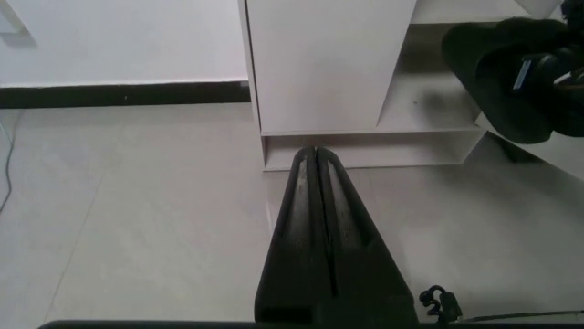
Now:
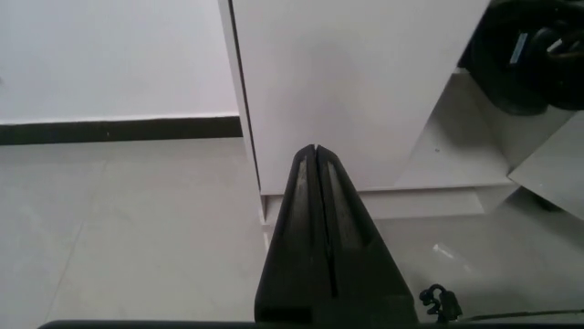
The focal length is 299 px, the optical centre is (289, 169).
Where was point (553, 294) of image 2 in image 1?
[511, 224]
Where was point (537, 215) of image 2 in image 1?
[502, 164]
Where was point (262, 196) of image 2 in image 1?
[262, 138]
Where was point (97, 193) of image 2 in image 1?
[118, 147]
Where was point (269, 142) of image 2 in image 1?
[271, 79]
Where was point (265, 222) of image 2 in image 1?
[266, 167]
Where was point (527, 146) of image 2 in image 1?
hidden
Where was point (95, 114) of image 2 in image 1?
[115, 79]
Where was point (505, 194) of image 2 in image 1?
[474, 139]
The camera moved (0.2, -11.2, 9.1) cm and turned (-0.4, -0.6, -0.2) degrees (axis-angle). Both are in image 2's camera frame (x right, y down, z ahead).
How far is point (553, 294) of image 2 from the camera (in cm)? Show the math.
In image 1: (511, 224)
Lens distortion: too large to triangulate
Depth ≈ 53.5 cm
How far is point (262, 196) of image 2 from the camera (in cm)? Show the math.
In image 1: (262, 138)
Lens distortion: small
With the camera's turn undone = (262, 138) rotated by (0.4, 0.6, 0.2) degrees = (265, 136)
Disparity in y = 136 - 196 = -60 px
Pixels from centre = 136 - 169 = -33 px
Depth = (focal length × move down - pixels from centre × move ahead) / disparity = (299 × (-11.2) - (-33) × 9.1) / (-60) = (-3348.8 - (-300.3)) / (-60) = -3048.5 / (-60) = 50.8 cm
